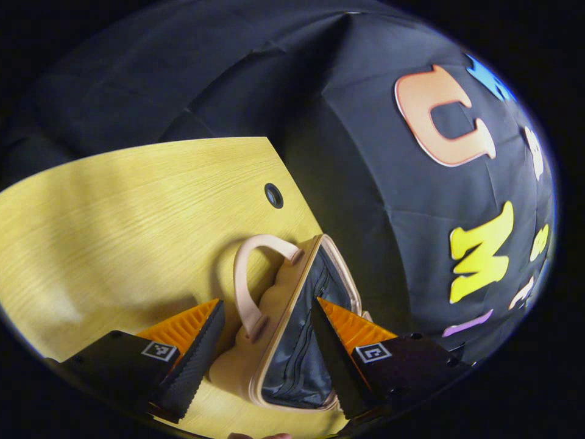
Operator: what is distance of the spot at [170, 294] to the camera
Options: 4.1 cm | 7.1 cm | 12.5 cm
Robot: 12.5 cm
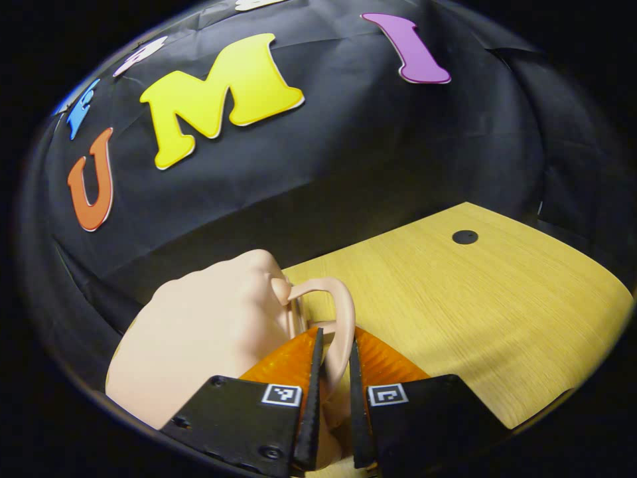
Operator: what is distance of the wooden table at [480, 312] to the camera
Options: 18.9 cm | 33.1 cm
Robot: 18.9 cm
